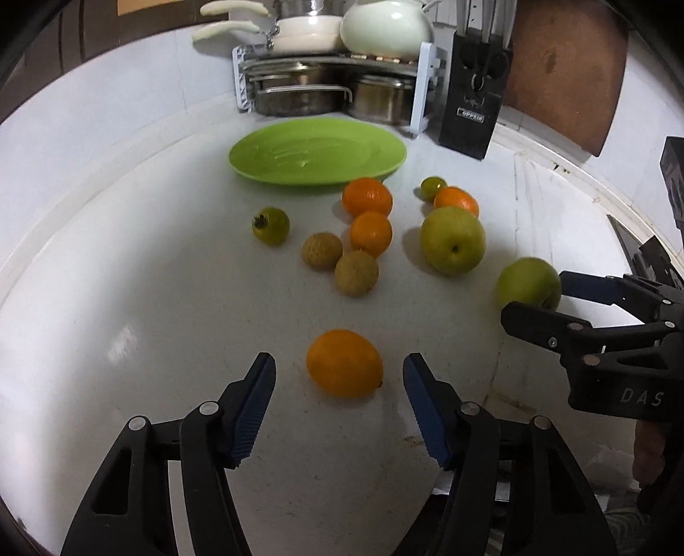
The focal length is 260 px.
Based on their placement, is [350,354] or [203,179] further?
[203,179]

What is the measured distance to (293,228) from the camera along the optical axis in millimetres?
216

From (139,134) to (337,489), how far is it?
56.9cm

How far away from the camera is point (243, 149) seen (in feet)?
0.95

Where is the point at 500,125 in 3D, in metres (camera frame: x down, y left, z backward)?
(-0.351, -0.344, -0.401)

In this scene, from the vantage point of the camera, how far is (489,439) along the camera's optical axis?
0.184 ft

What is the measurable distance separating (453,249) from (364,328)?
0.08m

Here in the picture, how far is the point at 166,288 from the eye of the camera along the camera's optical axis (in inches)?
6.83

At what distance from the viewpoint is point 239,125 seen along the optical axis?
416 millimetres

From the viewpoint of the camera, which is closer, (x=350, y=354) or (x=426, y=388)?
(x=426, y=388)

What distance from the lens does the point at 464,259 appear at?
0.536ft

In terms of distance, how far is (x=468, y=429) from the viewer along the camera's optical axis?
0.06 metres

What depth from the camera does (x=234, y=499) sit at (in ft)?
0.31

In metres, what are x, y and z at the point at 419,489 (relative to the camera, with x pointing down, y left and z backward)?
(0.102, -0.041, -0.102)

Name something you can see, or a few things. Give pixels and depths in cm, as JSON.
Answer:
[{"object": "orange", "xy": [344, 364], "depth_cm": 11.6}, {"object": "empty green plate", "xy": [317, 151], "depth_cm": 30.6}, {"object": "white desk", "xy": [128, 342], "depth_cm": 14.3}]

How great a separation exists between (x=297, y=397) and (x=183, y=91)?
572 mm

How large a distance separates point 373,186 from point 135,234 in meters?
0.25

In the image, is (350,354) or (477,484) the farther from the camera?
(350,354)
